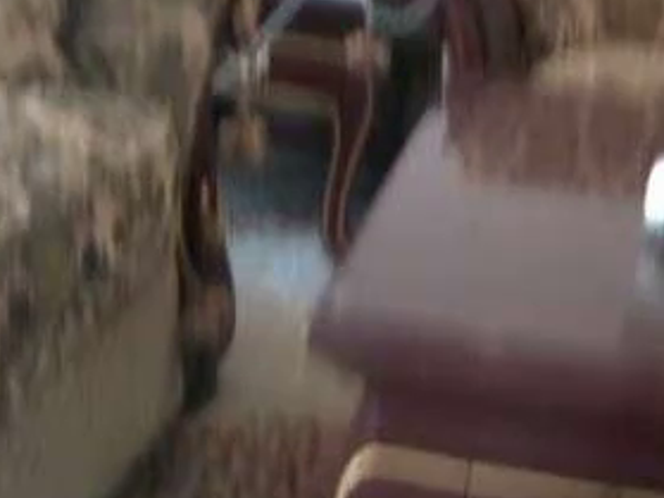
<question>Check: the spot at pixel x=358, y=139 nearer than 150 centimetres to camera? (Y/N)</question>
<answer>N.</answer>
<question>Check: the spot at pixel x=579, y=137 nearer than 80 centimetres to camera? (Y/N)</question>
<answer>N.</answer>
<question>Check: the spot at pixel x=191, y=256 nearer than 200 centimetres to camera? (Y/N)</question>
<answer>Y.</answer>
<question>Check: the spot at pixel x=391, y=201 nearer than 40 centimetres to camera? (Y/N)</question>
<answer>N.</answer>
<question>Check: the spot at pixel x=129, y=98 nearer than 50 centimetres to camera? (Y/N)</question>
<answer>N.</answer>
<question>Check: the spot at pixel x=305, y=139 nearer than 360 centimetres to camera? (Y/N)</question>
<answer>Y.</answer>
